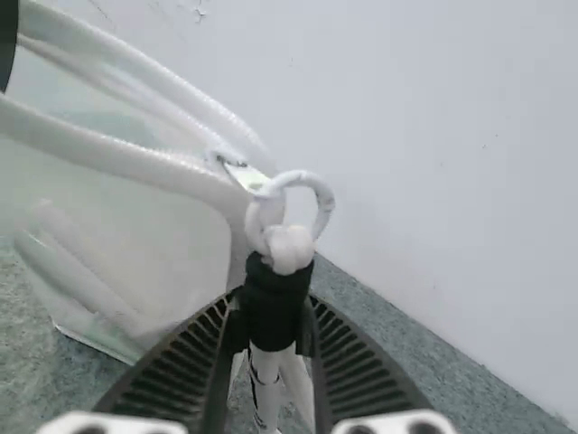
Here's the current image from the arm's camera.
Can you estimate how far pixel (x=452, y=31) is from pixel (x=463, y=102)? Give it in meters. 0.060 meters
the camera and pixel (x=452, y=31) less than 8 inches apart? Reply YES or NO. NO
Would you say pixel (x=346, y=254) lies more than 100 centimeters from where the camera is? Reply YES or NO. NO
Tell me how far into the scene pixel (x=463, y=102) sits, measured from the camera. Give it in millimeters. 348 millimeters
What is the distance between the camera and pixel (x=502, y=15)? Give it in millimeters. 318 millimeters
